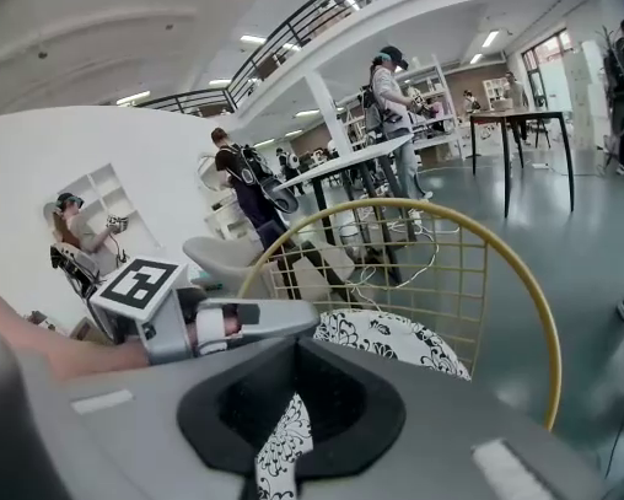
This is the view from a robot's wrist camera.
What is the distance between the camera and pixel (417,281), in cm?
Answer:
97.7 cm
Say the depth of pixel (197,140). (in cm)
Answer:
209.5 cm
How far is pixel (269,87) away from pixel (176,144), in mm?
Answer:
2465 mm
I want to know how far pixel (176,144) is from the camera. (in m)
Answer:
1.866 m
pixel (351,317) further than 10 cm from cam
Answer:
yes
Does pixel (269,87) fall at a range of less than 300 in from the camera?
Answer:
yes
